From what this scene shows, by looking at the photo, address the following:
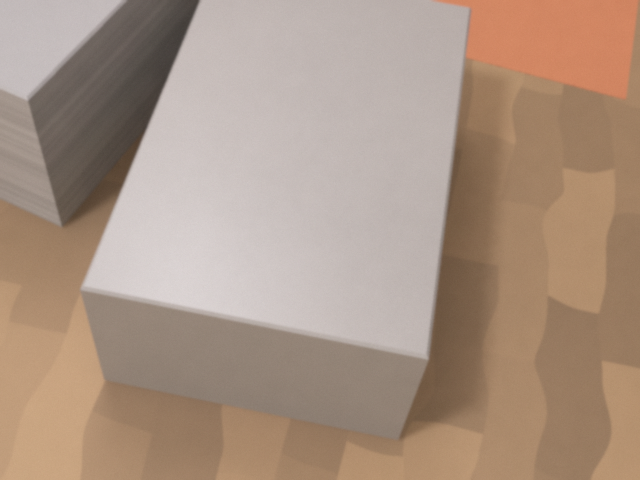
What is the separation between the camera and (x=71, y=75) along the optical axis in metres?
0.248

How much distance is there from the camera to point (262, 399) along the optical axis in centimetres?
24.1

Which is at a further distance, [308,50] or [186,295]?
[308,50]

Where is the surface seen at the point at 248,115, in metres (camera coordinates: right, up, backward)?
(-0.020, 0.035, -0.247)

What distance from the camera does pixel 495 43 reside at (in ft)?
1.143

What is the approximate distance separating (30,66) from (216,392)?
103 mm

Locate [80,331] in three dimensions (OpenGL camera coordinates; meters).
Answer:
(-0.071, -0.027, -0.259)

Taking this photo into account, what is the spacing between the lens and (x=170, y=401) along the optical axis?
248 millimetres

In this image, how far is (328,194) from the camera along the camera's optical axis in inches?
9.17

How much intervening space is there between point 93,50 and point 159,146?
0.040 meters

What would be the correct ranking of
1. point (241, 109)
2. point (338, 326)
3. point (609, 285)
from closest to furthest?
point (338, 326) < point (241, 109) < point (609, 285)

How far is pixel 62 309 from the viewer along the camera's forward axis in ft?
0.862

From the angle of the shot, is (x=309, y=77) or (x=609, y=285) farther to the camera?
(x=609, y=285)

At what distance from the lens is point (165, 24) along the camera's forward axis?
0.289 metres

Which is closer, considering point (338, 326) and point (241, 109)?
point (338, 326)

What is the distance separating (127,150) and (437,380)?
0.432ft

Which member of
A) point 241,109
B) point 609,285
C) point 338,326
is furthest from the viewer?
point 609,285

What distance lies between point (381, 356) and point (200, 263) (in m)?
0.050

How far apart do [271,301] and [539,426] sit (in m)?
0.094

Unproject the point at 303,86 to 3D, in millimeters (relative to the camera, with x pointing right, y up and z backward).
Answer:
(-5, 45, -256)

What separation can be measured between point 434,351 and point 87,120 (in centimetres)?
12.7

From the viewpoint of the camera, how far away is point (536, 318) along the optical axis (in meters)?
0.274

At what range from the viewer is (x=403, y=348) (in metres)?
0.207
